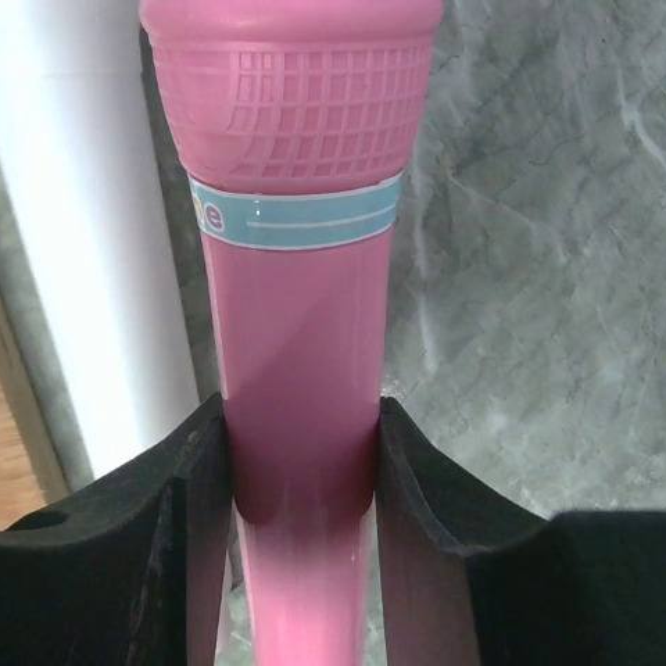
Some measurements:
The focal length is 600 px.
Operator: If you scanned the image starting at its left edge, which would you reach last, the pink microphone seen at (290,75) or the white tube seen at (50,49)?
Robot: the pink microphone
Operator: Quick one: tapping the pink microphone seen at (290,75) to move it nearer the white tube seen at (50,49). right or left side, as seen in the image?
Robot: right
